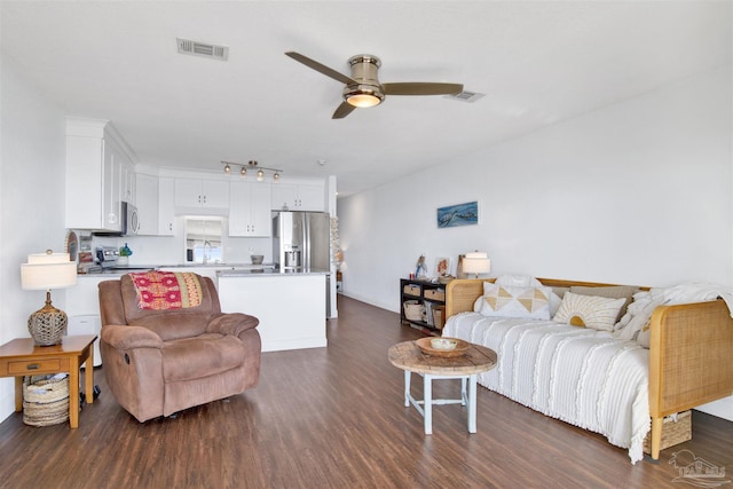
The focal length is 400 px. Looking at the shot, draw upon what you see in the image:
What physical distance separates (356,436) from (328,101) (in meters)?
2.64

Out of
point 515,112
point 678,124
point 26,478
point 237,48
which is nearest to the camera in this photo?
point 26,478

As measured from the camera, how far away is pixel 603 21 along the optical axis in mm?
2250

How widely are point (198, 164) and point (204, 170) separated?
46 centimetres

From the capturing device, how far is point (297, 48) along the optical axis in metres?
2.54

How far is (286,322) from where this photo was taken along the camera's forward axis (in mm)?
4656

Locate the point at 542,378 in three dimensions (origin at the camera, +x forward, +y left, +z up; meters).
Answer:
(2.88, -1.27, -0.97)

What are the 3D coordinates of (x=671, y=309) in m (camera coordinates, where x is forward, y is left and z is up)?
(2.29, -1.76, -0.38)

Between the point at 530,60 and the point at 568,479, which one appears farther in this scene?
the point at 530,60

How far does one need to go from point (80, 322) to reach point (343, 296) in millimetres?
6226

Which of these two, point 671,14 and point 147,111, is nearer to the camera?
point 671,14

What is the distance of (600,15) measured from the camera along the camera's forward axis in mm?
2193

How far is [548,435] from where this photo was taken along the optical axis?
2537 mm

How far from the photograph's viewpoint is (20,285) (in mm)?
3012

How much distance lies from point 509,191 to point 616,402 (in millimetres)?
2828

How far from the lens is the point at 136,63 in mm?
2750

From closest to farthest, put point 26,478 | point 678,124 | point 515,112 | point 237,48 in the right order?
point 26,478, point 237,48, point 678,124, point 515,112

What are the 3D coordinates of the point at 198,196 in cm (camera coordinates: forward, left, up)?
(661, 279, 80)

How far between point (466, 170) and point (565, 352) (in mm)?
3193

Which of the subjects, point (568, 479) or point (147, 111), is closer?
point (568, 479)

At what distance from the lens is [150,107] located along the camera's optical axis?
3.58 meters

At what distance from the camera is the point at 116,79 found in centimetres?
301

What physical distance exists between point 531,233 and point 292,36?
10.8 feet
